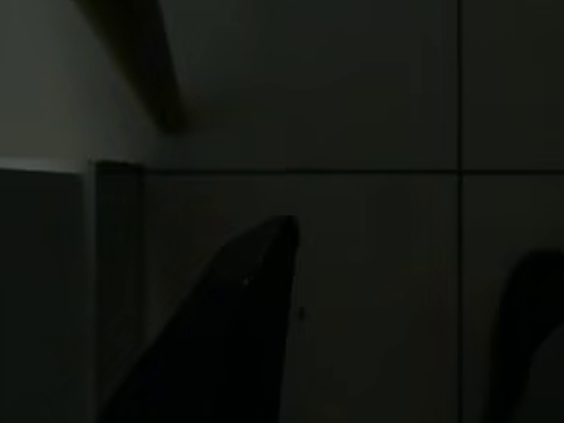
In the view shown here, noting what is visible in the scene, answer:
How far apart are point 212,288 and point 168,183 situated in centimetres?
54.1

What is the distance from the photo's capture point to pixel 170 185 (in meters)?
0.621

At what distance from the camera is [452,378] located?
0.593 meters

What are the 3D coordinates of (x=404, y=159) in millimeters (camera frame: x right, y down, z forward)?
(97, -41, 595)

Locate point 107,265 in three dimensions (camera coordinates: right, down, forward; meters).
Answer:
(-0.117, 0.036, 0.552)

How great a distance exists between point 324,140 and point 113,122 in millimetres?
167

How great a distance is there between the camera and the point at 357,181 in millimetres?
601

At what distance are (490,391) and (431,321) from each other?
2.84 inches

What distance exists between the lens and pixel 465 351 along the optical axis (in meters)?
0.591

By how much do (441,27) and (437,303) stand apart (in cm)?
21.9

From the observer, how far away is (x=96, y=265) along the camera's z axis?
0.535m

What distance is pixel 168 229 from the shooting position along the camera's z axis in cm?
62.2

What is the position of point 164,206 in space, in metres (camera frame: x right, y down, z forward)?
(-0.090, -0.004, 0.622)

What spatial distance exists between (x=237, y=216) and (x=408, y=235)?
0.136 metres

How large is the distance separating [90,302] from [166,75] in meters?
0.159

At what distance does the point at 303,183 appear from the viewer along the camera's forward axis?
0.607 metres

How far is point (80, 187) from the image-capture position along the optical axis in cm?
52.8

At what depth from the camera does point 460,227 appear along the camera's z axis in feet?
1.932
